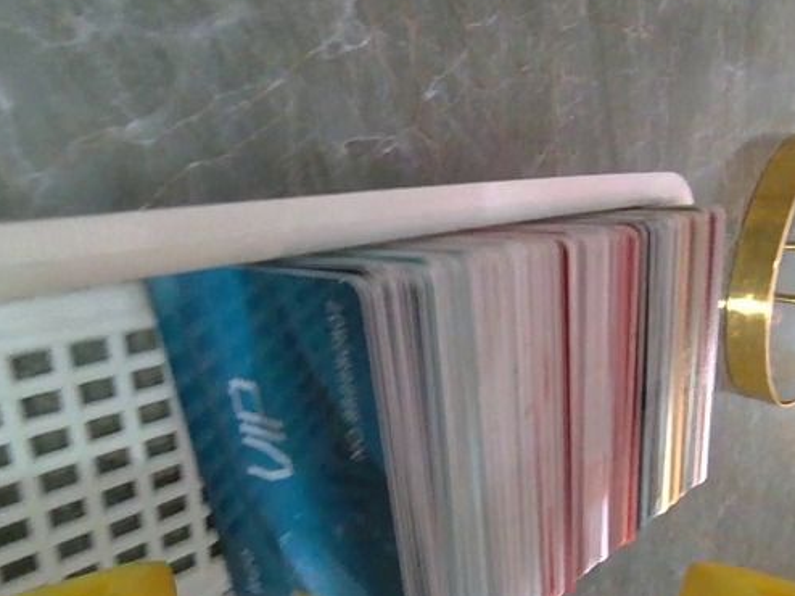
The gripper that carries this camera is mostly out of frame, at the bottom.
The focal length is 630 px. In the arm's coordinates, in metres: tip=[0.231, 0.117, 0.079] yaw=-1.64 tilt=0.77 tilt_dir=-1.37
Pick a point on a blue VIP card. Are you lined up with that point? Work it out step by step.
Blue VIP card: at (266, 345)
Where the gripper would land if lowered straight down: (345, 536)
Error right in the image ≈ -0.006 m
Error up in the image ≈ 0.033 m
Image right, in the arm's axes = (cos(yaw), sin(yaw)) = (cos(-1.64), sin(-1.64)) = (-0.069, -0.998)
Image up, in the arm's axes = (-sin(yaw), cos(yaw)) = (0.998, -0.069)
Move = error right × image right + error up × image up = -0.006 × (-0.069, -0.998) + 0.033 × (0.998, -0.069) = (0.033, 0.004) m
Goal = tip + move = (0.231, 0.117) + (0.033, 0.004) = (0.264, 0.121) m
Distance to move = √(0.033² + 0.004²) = 0.033 m
Lined up (within 0.02 m)? 0.033 ≥ 0.02, so no
